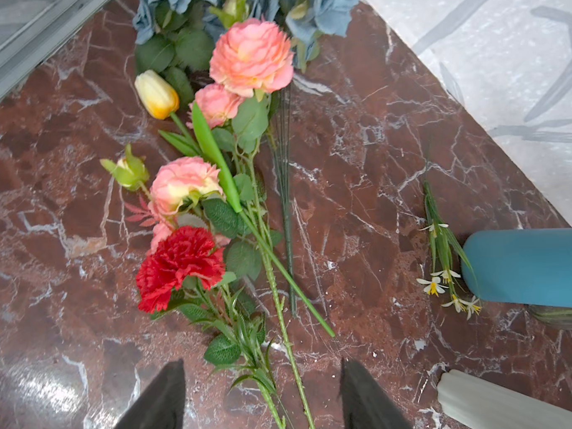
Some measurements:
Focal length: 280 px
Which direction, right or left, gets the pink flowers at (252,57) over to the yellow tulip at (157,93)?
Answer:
Left
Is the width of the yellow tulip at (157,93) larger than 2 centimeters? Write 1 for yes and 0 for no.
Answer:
1
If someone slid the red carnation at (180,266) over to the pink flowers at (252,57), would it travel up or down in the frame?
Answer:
Up
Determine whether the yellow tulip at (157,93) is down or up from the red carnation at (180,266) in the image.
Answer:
Up
